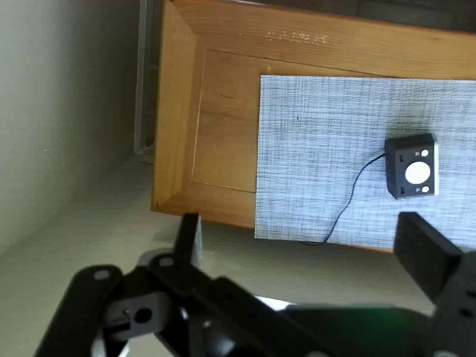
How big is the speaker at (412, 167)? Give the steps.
Real span ≈ 10.4 cm
Endpoints: (409, 136), (415, 196)
Apparent span = √((415 − 409)² + (196 − 136)²) = 60 px
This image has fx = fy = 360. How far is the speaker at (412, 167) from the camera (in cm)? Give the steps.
Depth = focal length × real span / apparent span = 360 × 10.4 / 60 = 62.4 cm
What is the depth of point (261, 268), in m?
0.767
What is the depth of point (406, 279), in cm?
78.8
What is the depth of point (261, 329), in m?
0.080
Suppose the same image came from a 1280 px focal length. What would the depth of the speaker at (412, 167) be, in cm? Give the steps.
Depth = focal length × real span / apparent span = 1280 × 10.4 / 60 = 221.9 cm
